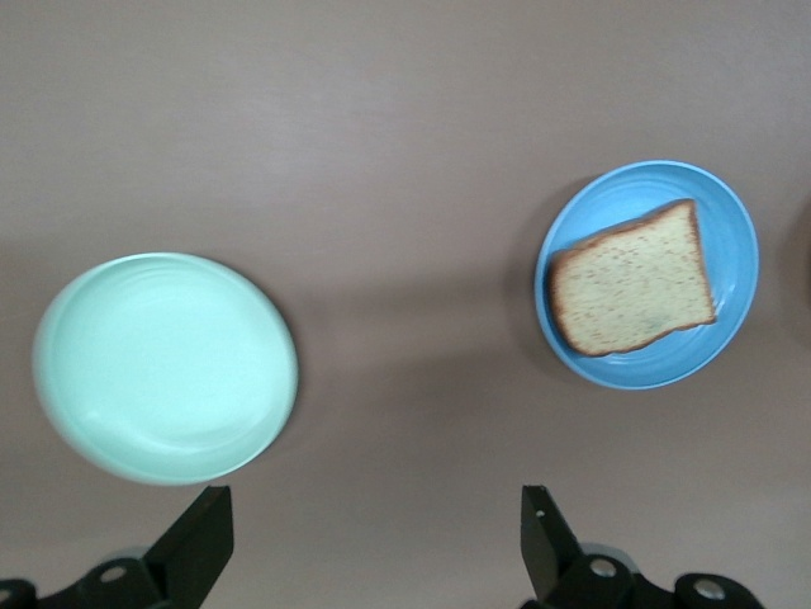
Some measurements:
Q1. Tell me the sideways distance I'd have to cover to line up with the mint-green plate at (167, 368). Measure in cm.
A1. Left: 20 centimetres.

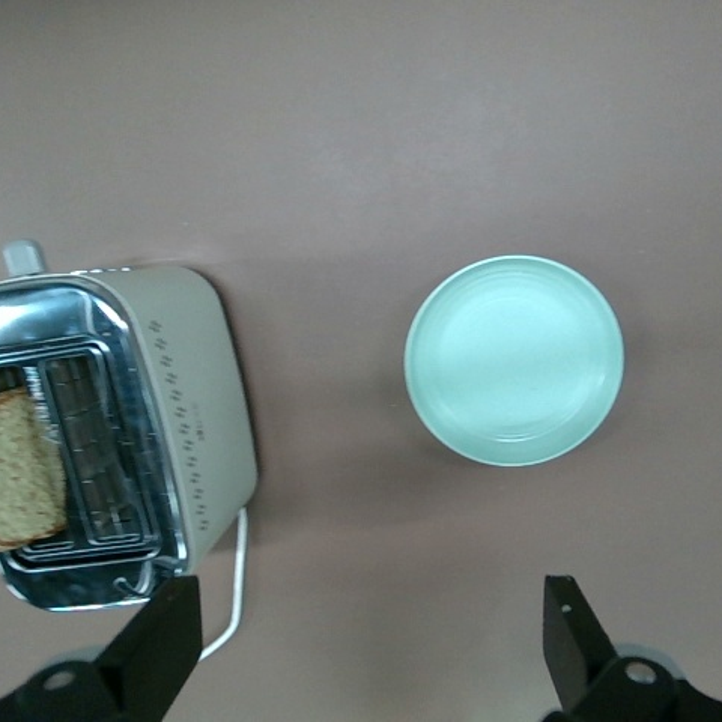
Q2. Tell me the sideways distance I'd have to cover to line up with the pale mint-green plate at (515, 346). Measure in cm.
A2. Right: 11 centimetres.

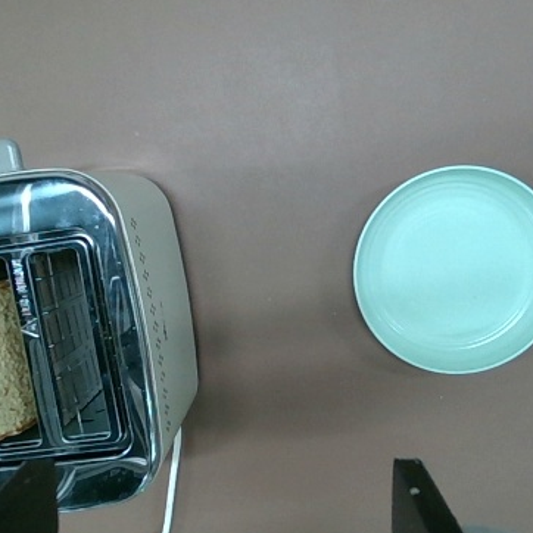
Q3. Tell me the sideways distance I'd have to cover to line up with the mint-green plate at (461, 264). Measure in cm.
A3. Right: 20 centimetres.

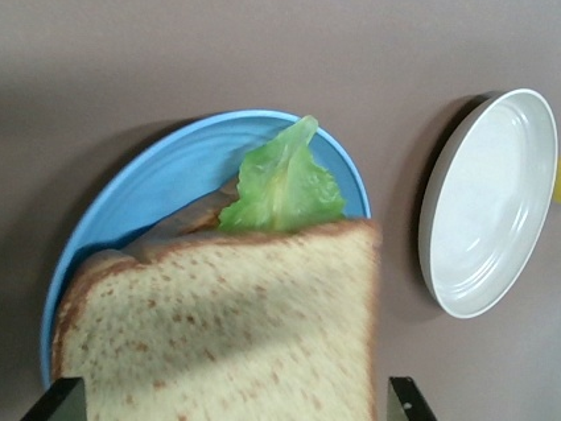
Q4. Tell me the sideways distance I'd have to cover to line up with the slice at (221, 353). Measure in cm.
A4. Left: 1 centimetre.

